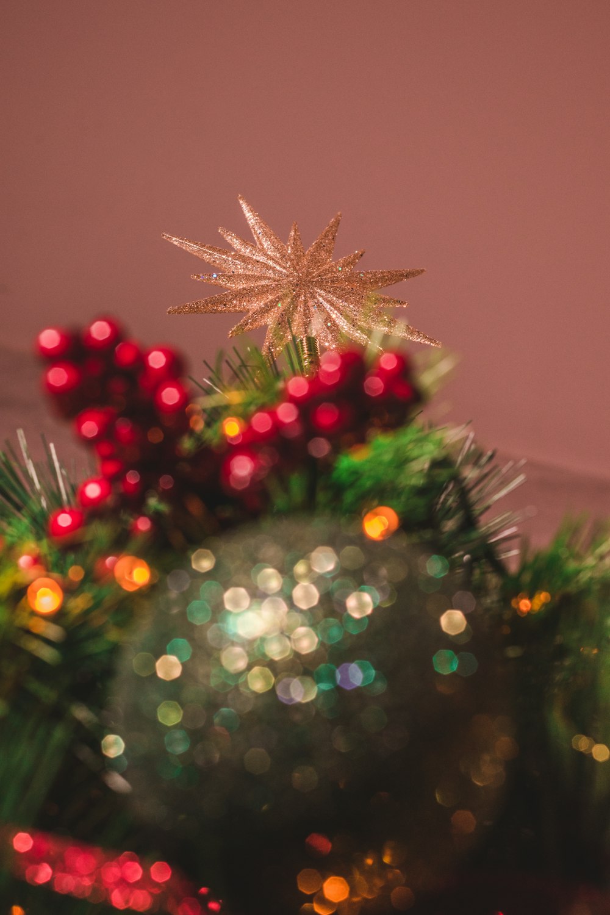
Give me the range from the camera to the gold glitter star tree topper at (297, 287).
54.3 cm
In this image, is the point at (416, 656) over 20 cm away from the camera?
yes
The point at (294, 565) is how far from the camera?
31.5 cm
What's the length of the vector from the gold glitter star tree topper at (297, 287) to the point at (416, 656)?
27.1 cm
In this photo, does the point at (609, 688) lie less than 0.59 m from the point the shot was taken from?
yes
